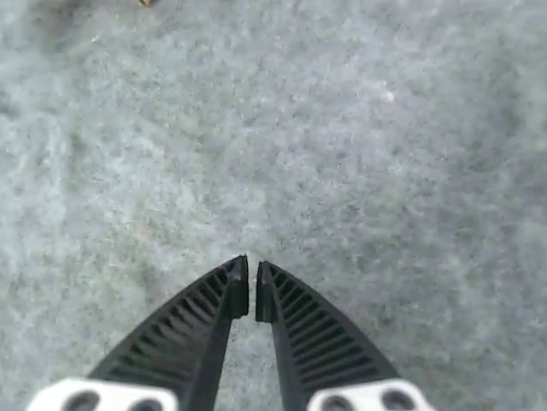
Relative to the camera, point (x=385, y=252) sits at a depth of 0.135 m.
In camera coordinates, point (x=187, y=259) has a depth of 0.139 m.
The z-distance from the camera to point (x=168, y=199) is 0.142 m.
The camera is separated from point (x=380, y=67) by 0.144 m.
Measured from the camera, point (x=226, y=229) is 0.140 m away.
